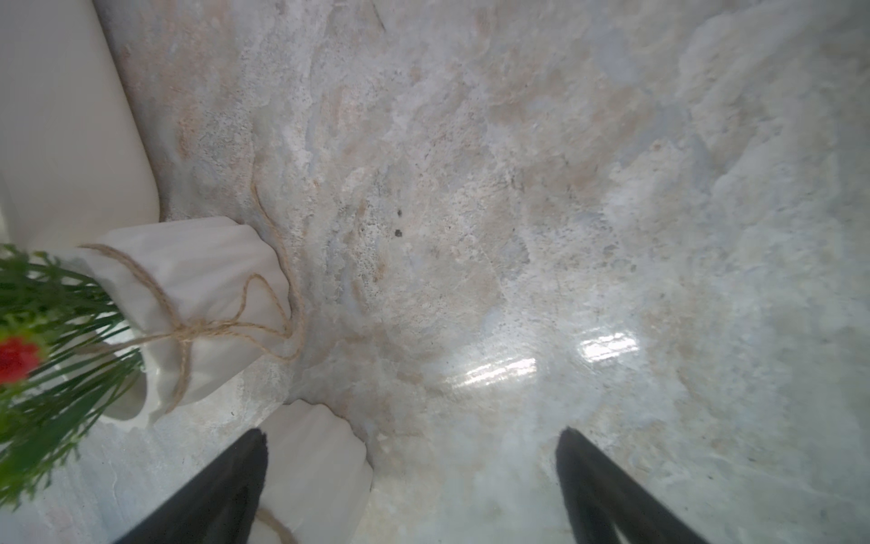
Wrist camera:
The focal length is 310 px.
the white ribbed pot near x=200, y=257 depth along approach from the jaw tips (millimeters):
84
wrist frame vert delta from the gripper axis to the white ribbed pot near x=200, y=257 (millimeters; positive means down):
-22
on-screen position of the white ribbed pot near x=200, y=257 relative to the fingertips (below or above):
above
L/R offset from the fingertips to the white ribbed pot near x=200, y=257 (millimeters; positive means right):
-115
